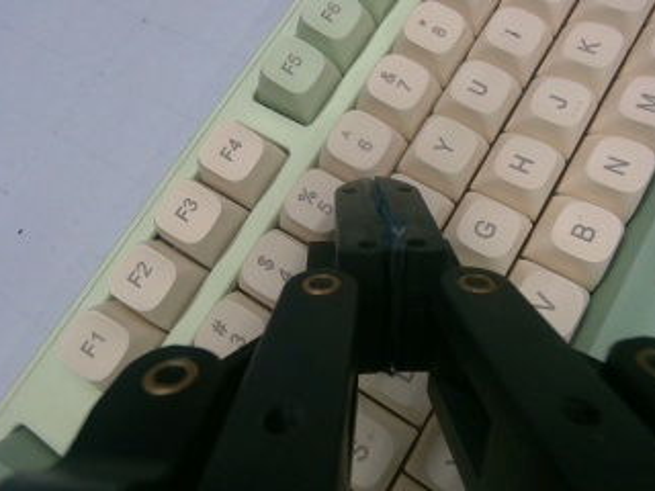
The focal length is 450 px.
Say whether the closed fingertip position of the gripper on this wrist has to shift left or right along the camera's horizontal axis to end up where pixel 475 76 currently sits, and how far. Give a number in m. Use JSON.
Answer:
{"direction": "right", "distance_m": 0.028}

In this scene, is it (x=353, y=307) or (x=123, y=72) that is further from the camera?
(x=123, y=72)

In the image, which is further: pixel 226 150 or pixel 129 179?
pixel 129 179

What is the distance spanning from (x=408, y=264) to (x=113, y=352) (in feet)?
0.239

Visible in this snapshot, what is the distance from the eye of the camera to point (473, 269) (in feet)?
0.261

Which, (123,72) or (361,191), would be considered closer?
(361,191)

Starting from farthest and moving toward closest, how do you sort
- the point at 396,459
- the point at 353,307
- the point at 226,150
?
the point at 226,150, the point at 396,459, the point at 353,307

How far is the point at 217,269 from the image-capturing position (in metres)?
0.115

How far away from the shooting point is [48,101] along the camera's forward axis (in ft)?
0.624

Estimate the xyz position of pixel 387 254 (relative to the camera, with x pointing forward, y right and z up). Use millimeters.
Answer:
(80, 11, -2)

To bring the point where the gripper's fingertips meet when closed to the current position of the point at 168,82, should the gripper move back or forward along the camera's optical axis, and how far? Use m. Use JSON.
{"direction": "forward", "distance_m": 0.071}

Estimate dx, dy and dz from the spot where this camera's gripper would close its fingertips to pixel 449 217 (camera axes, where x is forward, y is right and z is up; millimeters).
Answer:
(1, 20, 2)

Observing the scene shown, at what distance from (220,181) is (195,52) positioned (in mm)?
94

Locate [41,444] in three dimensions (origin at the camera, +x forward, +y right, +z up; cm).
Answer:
(11.1, -6.9, -4.8)

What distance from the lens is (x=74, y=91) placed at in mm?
189

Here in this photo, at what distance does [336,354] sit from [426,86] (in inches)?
3.16

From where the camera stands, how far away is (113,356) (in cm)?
10.6

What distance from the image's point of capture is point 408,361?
0.086m

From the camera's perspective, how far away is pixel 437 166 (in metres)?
0.108

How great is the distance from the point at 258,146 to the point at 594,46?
9.0 centimetres

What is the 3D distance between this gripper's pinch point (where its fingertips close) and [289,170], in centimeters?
2.8

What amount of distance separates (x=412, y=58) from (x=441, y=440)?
0.093 m

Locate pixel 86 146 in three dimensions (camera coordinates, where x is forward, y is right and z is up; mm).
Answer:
(178, -93, 39)

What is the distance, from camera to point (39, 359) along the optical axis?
4.62 inches

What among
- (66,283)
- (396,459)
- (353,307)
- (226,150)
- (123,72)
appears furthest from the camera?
(123,72)

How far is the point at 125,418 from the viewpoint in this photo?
55 millimetres
